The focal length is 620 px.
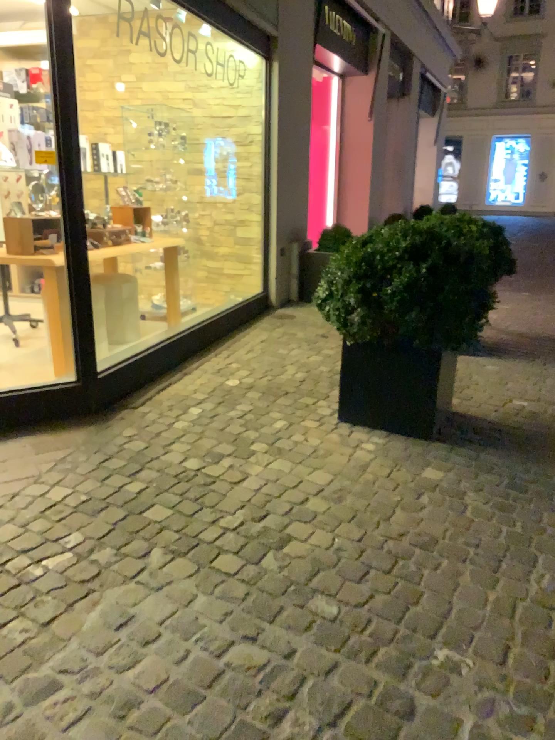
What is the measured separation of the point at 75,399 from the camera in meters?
3.14

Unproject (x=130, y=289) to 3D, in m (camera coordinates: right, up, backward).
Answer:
(-1.11, 0.55, -4.67)

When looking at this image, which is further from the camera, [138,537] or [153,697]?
[138,537]

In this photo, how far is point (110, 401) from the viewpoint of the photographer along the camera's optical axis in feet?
11.0

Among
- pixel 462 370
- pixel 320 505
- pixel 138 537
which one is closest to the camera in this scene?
pixel 138 537

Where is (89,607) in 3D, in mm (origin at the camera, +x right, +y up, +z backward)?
(-539, -707, -1781)

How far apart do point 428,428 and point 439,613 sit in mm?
1250

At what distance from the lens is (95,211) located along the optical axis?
4738 mm

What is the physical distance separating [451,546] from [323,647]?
0.70 metres

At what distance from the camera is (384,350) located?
9.81ft

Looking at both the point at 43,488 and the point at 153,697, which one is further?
the point at 43,488

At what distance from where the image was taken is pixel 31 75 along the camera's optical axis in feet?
14.6

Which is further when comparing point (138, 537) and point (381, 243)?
point (381, 243)

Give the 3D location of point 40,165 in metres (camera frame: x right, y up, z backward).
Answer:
(-1.57, 1.31, -4.10)

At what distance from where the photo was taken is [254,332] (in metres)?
4.95

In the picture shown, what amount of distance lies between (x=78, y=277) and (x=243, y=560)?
168 centimetres

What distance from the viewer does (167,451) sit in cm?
281

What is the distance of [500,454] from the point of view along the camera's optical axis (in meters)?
2.89

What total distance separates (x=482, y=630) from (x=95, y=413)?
2.17 meters

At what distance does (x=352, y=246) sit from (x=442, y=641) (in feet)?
6.23

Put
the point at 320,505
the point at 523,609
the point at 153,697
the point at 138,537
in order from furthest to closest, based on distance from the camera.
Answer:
the point at 320,505 > the point at 138,537 > the point at 523,609 > the point at 153,697

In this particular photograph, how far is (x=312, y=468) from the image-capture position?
2688 mm

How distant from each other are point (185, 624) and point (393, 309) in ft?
5.24
